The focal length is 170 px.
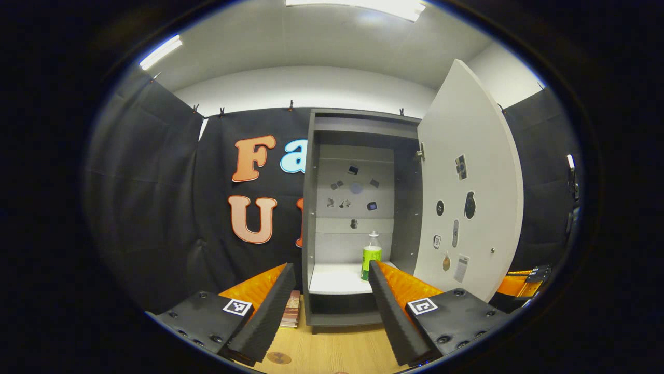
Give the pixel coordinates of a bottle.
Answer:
(371, 257)

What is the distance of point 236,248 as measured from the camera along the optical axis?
0.855 meters

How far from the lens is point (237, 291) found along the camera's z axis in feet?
0.267

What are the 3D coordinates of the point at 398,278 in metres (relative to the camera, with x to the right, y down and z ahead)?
(0.053, 0.080, 0.104)

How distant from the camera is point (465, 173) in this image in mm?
278

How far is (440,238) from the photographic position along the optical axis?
1.160ft

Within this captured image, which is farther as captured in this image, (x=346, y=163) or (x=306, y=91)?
(x=306, y=91)

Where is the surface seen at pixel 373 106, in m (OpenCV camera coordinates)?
(0.427, -0.946, 1.473)

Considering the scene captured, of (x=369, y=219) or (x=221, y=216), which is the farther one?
(x=221, y=216)

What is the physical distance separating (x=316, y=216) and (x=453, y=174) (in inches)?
21.50

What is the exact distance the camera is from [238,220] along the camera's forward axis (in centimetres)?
87.0

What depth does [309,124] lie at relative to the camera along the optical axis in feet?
1.594

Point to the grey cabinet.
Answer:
[311,217]

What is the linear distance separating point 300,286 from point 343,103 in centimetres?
176.1

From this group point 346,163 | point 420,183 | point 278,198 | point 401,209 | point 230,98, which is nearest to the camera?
point 420,183

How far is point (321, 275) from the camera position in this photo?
56.0 cm

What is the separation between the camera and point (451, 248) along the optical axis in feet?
0.975

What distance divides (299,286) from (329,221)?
1.765ft

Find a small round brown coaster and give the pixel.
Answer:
[278, 357]

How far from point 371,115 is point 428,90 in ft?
7.025
